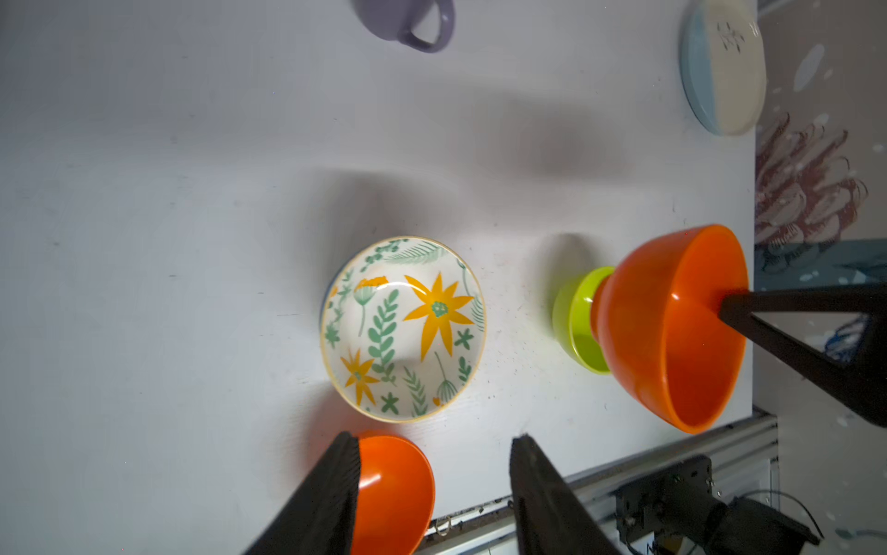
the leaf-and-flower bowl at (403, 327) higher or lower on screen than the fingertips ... higher
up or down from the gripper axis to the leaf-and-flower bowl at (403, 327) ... down
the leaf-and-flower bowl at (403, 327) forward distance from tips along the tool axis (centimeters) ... 15.3
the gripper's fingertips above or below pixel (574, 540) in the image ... above
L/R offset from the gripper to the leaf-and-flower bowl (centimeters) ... left by 3.0
